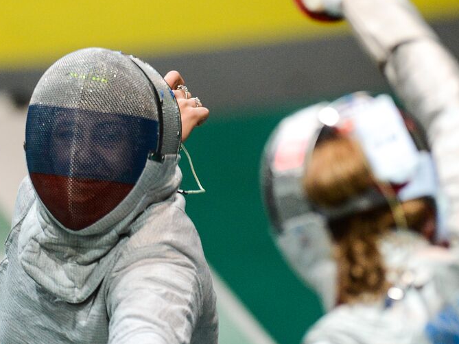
Query: The point at (x=114, y=144) is how far from the fencing mask at pixel (x=96, y=133)?
[A] 0.05 m
[B] 0.03 m
Result: B
Query: Which one's further back, the point at (x=451, y=281) or the point at (x=114, y=144)?
[A] the point at (x=451, y=281)
[B] the point at (x=114, y=144)
Result: B
Query: What distance is the fencing mask at pixel (x=96, y=133) from the camera at?
[A] 2.48 m
[B] 1.34 m
Result: A
Query: Tell me the distance from the viewpoint to the point at (x=121, y=340).
[A] 2.29 m
[B] 3.54 m
Result: A
Query: Calculate the distance from the point at (x=121, y=340) to the point at (x=194, y=285).
[A] 0.07 m
[B] 0.15 m
[C] 0.10 m
[D] 0.22 m
Result: D
